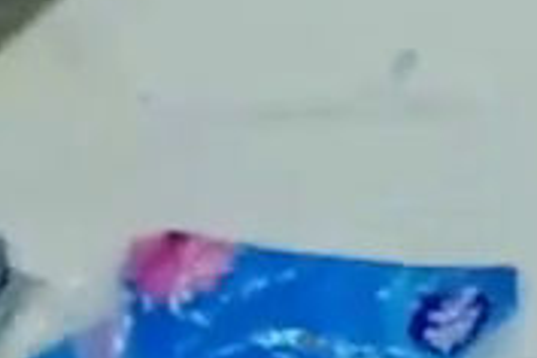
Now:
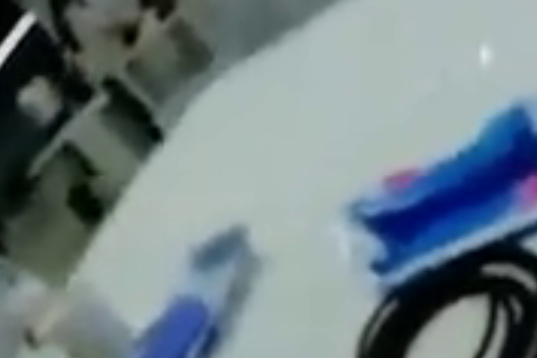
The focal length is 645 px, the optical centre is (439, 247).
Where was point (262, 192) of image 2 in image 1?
[101, 138]
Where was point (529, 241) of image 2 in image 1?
out of view
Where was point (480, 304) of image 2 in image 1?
out of view
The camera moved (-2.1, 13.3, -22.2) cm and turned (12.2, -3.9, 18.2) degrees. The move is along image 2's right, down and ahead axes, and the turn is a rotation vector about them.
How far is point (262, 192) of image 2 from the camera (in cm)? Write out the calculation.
In image 1: (101, 138)
Lens distortion: too large to triangulate
Depth ≈ 61.5 cm
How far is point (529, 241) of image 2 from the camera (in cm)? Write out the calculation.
In image 1: out of view, so can't triangulate
Depth ≈ 33.3 cm
